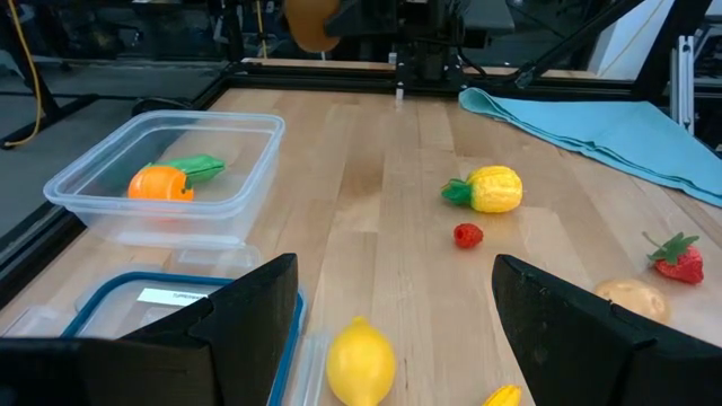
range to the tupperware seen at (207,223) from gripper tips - 24.4 cm.
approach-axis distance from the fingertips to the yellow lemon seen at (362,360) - 7.0 cm.
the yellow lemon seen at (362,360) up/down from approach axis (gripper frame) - Down by 9.9 cm.
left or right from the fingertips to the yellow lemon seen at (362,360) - Left.
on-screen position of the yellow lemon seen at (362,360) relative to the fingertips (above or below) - Below.
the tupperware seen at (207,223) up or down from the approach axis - Down.
